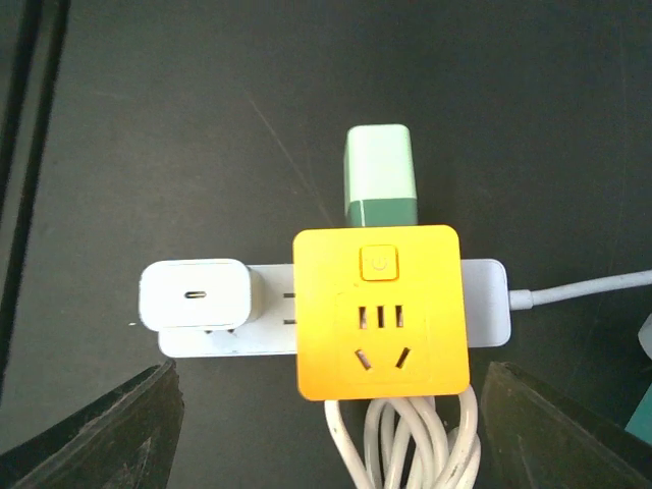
The range from the camera to point (43, 219) is 22.5 centimeters.
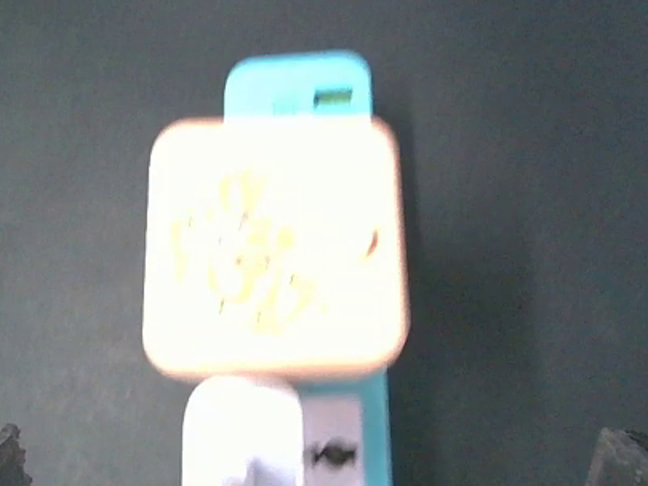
The range from the camera to point (72, 400) is 21.9 centimeters.
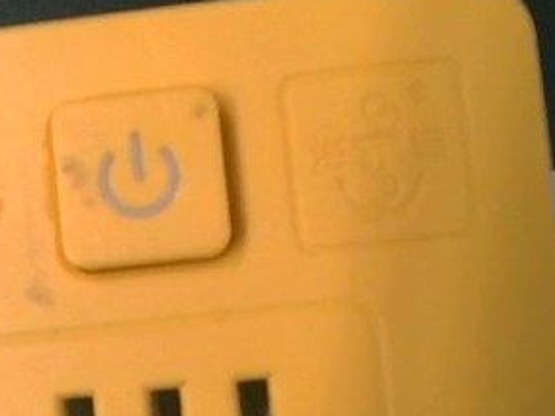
The range from the camera to point (399, 38) is 6.3 centimeters.
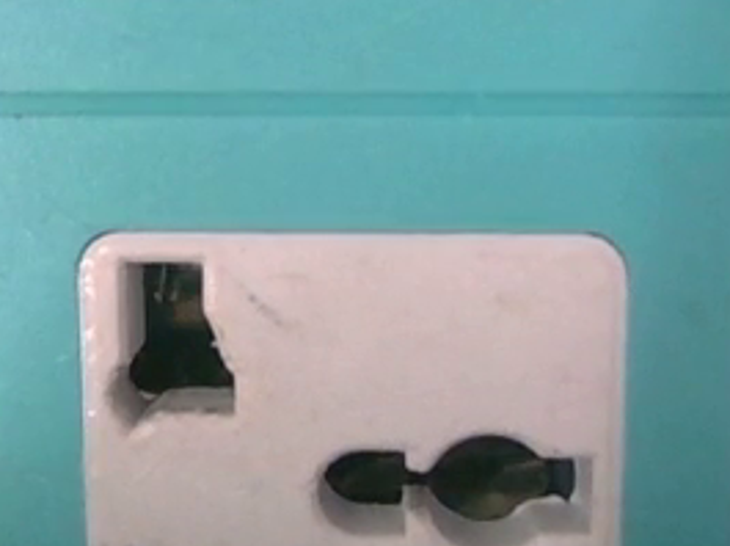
The range from the camera to point (141, 271) is 7.0 centimeters.
